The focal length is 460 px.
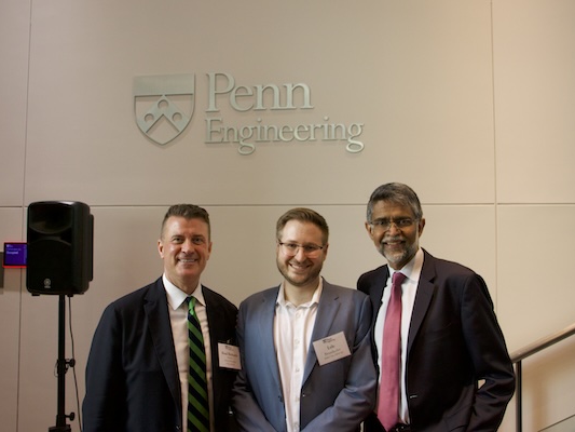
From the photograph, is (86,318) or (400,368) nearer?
(400,368)

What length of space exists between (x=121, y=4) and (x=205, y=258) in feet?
7.53

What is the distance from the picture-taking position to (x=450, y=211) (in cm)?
304

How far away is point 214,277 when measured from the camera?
3.23m

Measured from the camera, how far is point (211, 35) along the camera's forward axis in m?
3.27

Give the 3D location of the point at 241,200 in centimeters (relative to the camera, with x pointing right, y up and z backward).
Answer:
(-32, 11, -322)

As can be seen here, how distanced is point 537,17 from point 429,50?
2.45 feet

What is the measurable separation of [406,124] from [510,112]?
688 mm

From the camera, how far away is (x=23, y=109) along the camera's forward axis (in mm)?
3489

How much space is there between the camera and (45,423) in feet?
11.2

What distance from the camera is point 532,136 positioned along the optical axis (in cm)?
303

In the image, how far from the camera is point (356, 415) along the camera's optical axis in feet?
5.89

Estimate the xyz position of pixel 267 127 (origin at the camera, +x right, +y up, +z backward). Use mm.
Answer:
(-142, 610, -3226)

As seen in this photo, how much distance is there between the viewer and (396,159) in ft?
10.2

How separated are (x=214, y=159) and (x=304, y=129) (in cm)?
67

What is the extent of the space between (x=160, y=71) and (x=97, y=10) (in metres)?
0.68

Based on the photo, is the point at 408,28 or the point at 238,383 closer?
the point at 238,383

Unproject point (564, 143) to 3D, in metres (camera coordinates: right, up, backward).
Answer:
(1.83, 0.48, -3.02)

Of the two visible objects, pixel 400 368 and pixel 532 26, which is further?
pixel 532 26

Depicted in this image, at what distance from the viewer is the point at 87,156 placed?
3.38 m

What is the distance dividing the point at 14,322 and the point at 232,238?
1.74 meters
